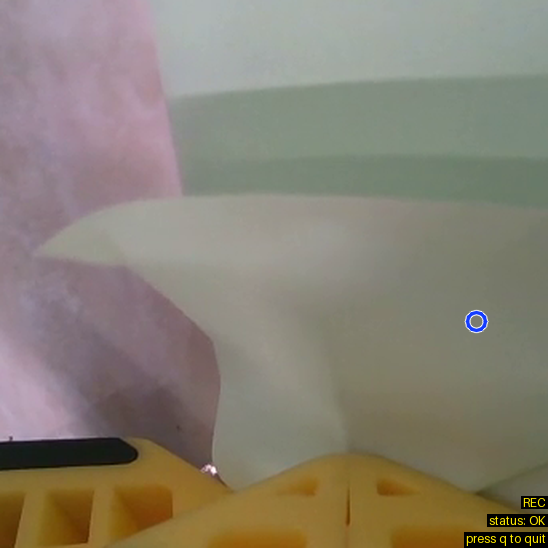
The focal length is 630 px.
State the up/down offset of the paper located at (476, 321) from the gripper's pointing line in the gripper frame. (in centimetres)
3.7 up
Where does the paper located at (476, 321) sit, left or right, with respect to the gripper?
right
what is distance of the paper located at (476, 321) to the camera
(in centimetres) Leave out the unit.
6.5
